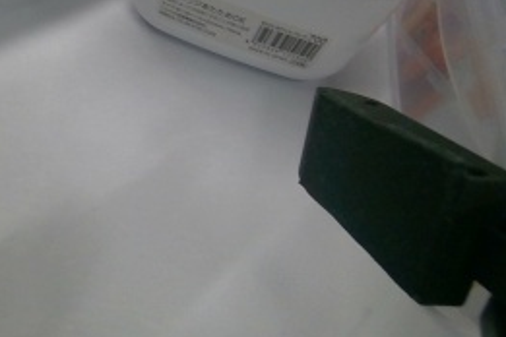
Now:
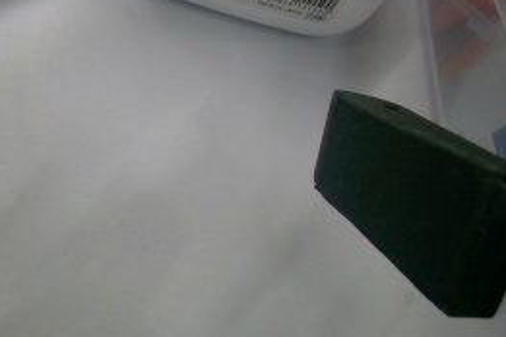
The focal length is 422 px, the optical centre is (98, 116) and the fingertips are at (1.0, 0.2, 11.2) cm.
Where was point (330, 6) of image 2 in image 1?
[310, 55]
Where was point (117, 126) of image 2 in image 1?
[121, 148]
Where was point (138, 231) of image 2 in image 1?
[138, 241]
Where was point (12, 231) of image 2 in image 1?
[25, 237]
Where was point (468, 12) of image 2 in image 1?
[427, 67]
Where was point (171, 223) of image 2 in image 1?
[167, 236]
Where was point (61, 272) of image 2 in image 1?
[67, 274]
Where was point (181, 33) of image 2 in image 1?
[181, 71]
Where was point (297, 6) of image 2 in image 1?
[283, 53]
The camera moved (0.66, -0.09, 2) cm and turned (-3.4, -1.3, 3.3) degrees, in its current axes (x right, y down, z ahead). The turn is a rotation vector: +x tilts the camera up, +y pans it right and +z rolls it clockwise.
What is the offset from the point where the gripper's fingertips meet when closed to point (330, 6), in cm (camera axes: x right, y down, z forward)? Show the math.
In image 1: (310, 55)
Lens distortion: small
With the camera's turn undone = (310, 55) rotated by (3.4, 1.3, -3.3) degrees = (320, 16)
Shift in x = 320 − 330 = -10 px
Pixels from centre = 320 − 98 = 222 px
Depth = (focal length × move right − pixels from centre × move ahead) ÷ shift = (422 × 0.66 − 222 × 2) ÷ (-10) = (278.52 − 444) ÷ (-10) = -165.48 ÷ (-10) = 16.5 cm
Right of the camera = (x − centre x) × depth ÷ focal length = (330 − 98) × 16.5 ÷ 422 = 9.1 cm
Down from the camera = (y − centre y) × depth ÷ focal length = (6 − 116) × 16.5 ÷ 422 = -4.3 cm
Offset = (right, down, depth) − fingertips = (9.1, -4.3, 16.5) − (1.0, 0.2, 11.2) = (8.1, -4.5, 5.3) cm
Would closing now pinch that exact spot? no
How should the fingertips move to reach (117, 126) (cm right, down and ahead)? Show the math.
In image 1: (121, 148)
Lens distortion: small
With the camera's turn undone = (121, 148) rotated by (3.4, 1.3, -3.3) degrees = (132, 121)
Shift in x = 132 − 117 = 15 px
Pixels from centre = 132 − 98 = 34 px
Depth = (focal length × move right − pixels from centre × move ahead) ÷ shift = (422 × 0.66 − 34 × 2) ÷ 15 = (278.52 − 68) ÷ 15 = 210.52 ÷ 15 = 14.0 cm
Right of the camera = (x − centre x) × depth ÷ focal length = (117 − 98) × 14.0 ÷ 422 = 0.6 cm
Down from the camera = (y − centre y) × depth ÷ focal length = (126 − 116) × 14.0 ÷ 422 = 0.3 cm
Offset = (right, down, depth) − fingertips = (0.6, 0.3, 14.0) − (1.0, 0.2, 11.2) = (-0.4, 0.1, 2.8) cm
Would closing now pinch that exact spot? no
